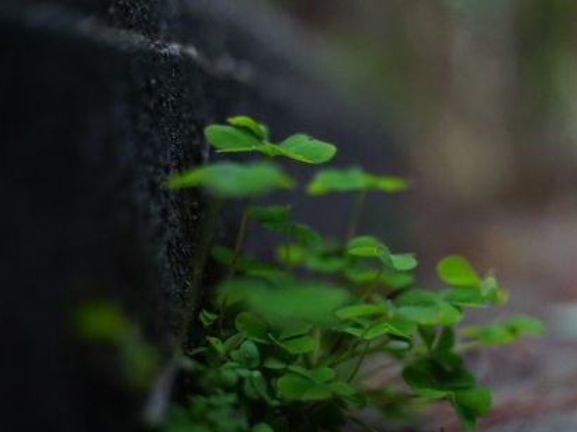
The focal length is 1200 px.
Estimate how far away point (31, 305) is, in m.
0.153
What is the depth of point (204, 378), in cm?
18.4
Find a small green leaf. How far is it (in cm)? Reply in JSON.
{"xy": [286, 300], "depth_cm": 16.8}
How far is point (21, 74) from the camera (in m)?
0.154
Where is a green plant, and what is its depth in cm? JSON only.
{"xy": [329, 325], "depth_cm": 20.5}
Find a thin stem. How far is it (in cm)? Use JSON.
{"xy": [240, 237], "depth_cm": 20.1}
